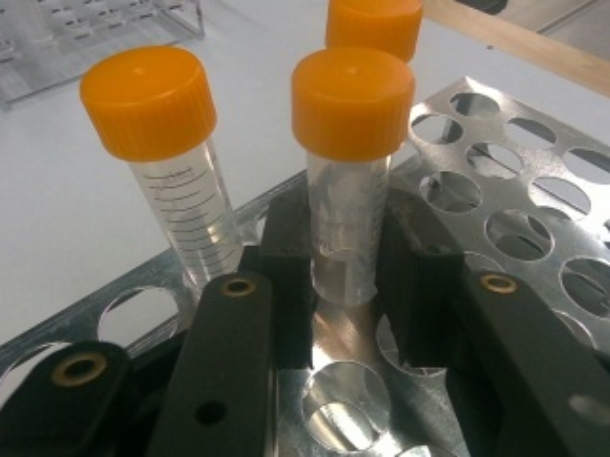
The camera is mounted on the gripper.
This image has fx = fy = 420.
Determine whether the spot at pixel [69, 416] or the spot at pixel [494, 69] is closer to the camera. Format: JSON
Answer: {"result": "spot at pixel [69, 416]"}
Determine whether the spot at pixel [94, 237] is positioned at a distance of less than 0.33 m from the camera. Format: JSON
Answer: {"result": true}
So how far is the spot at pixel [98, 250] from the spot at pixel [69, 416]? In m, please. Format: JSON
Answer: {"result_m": 0.171}
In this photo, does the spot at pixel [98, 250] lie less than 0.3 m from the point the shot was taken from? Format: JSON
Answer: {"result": true}
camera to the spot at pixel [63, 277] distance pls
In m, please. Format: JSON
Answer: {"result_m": 0.196}
